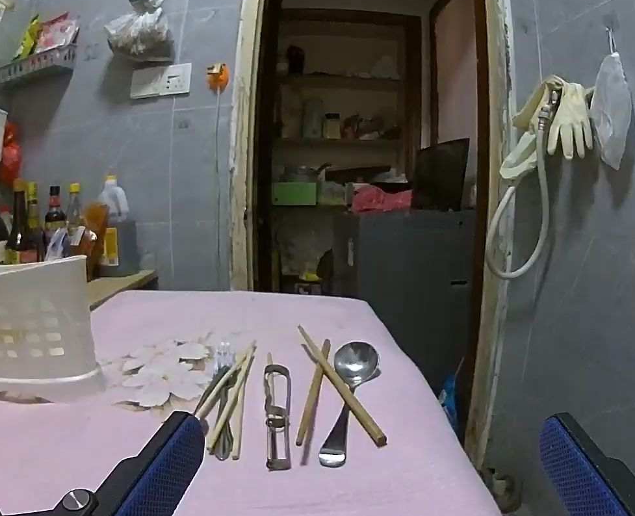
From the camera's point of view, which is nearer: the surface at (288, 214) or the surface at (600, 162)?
surface at (600, 162)
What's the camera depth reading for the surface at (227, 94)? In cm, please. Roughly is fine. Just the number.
95
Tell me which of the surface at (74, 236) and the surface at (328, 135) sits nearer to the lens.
surface at (74, 236)
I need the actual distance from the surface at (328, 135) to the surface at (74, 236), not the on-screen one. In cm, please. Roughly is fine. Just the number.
164
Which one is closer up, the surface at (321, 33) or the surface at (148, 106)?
surface at (148, 106)
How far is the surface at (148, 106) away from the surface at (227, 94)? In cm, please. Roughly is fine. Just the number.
21
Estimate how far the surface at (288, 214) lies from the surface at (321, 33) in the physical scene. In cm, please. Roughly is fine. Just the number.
113
